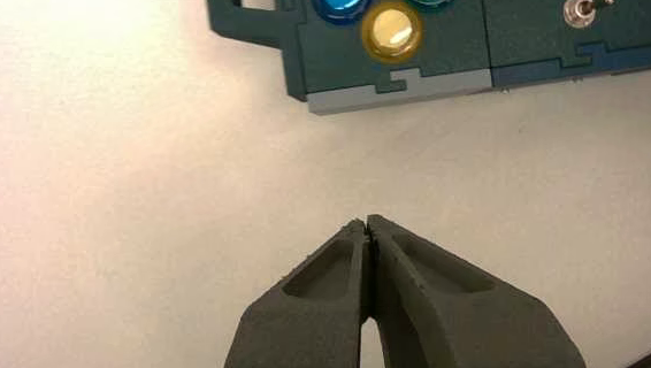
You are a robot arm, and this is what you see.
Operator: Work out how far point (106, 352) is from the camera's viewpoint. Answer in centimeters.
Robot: 38.8
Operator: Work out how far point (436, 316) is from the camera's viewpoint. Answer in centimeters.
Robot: 8.2
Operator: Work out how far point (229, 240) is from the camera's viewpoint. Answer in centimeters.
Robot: 37.3
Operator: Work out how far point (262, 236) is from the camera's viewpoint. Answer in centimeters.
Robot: 37.1
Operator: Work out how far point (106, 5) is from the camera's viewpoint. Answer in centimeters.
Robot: 35.8
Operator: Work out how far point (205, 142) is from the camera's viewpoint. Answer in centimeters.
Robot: 36.6
